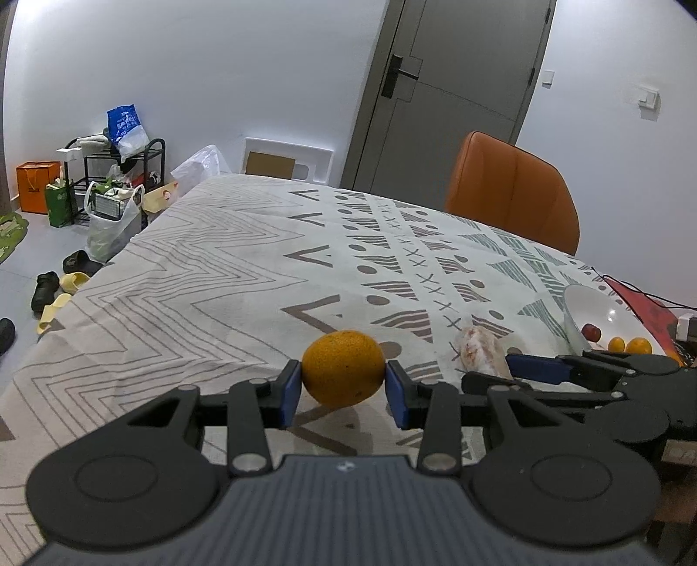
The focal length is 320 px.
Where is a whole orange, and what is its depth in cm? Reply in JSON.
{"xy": [342, 364], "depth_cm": 13.8}
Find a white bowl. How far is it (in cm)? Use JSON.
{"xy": [587, 305], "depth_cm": 31.6}
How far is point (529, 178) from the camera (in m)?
0.738
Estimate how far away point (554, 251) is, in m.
0.533
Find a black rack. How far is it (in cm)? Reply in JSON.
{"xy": [76, 187], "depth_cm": 133.6}
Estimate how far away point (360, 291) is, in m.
0.261
